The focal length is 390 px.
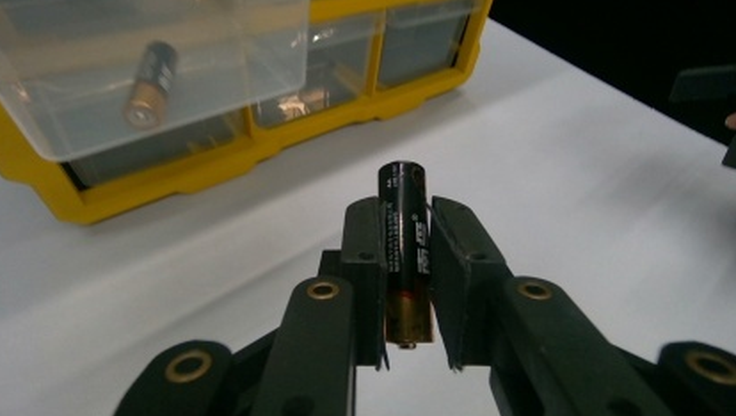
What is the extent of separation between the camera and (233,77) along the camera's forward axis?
0.165 metres

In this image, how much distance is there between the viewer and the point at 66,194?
23.0cm

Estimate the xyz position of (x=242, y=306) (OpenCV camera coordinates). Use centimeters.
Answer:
(-7.8, 6.1, 23.9)

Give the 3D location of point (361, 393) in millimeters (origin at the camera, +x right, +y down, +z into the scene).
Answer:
(-4, 104, 215)

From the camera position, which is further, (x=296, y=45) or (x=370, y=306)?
(x=296, y=45)

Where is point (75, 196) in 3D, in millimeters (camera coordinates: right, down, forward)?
(-181, -7, 235)

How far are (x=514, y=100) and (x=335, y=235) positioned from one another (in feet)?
0.933

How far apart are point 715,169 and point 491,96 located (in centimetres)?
23.8

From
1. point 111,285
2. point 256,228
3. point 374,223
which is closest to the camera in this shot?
point 374,223

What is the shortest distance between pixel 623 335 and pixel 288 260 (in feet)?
0.768

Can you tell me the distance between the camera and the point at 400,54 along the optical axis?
13.98 inches

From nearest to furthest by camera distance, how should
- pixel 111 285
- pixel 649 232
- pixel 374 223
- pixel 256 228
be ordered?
pixel 374 223, pixel 111 285, pixel 256 228, pixel 649 232

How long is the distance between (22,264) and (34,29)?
18.7 cm

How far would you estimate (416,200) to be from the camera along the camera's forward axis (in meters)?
0.107

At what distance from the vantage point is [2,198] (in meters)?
0.266

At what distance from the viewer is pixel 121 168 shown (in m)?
0.259

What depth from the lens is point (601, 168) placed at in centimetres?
37.7

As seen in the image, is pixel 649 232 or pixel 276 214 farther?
pixel 649 232

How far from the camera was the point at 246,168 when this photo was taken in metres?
0.306

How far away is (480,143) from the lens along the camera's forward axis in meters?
0.378

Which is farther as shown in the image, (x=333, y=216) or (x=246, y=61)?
(x=333, y=216)

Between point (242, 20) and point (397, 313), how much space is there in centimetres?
13.0

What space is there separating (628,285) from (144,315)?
13.19 inches
